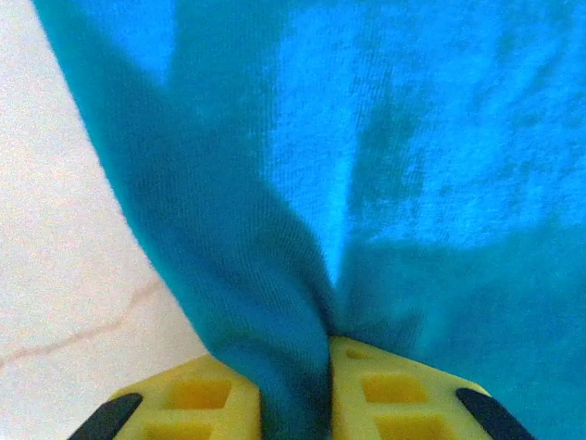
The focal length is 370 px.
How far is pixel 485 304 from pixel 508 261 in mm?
13

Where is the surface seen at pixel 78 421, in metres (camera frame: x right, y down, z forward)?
(-0.054, 0.051, 0.091)

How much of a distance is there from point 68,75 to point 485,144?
0.310 ft

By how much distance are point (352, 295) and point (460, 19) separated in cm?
6.9

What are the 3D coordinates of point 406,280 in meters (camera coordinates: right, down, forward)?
(0.028, 0.015, 0.089)

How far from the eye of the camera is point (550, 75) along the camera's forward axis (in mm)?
89

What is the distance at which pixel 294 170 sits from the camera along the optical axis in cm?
8.1

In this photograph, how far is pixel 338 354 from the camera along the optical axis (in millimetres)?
79

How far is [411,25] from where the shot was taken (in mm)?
80

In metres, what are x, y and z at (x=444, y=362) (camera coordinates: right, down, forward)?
(0.039, 0.037, 0.093)

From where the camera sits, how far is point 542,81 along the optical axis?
3.50 inches

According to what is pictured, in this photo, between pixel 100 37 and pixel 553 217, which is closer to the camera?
pixel 100 37

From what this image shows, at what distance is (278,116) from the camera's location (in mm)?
79

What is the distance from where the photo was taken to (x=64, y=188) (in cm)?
8.1

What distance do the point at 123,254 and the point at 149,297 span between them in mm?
12

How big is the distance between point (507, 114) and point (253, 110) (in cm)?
6.3

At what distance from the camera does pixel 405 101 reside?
0.08m

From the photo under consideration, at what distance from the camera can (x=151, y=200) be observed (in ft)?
0.26

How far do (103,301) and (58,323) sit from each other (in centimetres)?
1.2
